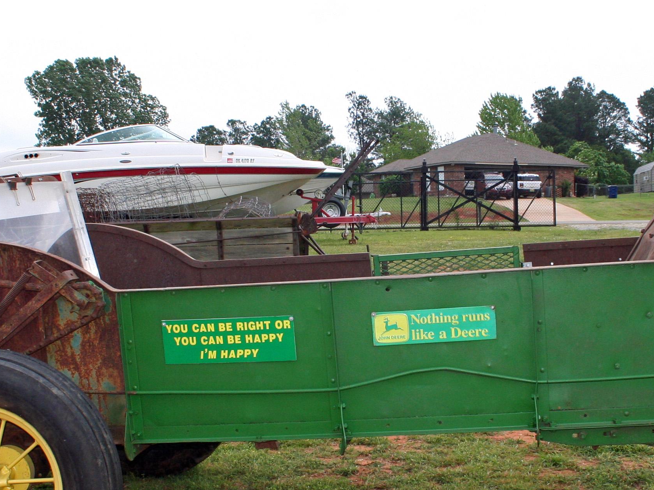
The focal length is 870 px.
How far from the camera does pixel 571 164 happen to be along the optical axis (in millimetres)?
52823

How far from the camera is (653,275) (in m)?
3.41

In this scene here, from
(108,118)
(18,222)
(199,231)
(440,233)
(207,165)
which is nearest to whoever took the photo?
(18,222)

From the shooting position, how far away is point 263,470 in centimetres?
522

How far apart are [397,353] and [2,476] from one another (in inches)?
65.1

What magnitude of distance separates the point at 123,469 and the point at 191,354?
6.26 ft

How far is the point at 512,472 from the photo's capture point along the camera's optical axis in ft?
16.4

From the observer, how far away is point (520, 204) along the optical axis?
132 ft

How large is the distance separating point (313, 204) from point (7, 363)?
640 inches

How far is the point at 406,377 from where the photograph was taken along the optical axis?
11.5 ft

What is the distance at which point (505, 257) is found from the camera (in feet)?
16.3

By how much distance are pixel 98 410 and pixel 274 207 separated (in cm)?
1554

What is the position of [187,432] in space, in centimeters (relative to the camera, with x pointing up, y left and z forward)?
(-78, 58, 357)

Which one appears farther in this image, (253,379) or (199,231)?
(199,231)

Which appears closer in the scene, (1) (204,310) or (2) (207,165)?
(1) (204,310)

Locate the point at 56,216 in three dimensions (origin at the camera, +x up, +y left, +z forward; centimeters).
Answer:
(14, 132, 430)

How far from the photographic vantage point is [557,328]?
135 inches

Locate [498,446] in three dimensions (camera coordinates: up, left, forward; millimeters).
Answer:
(-1311, -1115, 5559)

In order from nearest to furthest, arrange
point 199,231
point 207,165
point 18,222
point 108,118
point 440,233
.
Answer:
point 18,222
point 199,231
point 207,165
point 440,233
point 108,118

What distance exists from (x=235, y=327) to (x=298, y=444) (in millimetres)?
2494

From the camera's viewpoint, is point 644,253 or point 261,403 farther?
point 644,253

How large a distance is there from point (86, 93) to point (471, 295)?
7419 cm

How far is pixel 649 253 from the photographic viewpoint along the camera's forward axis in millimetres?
4363
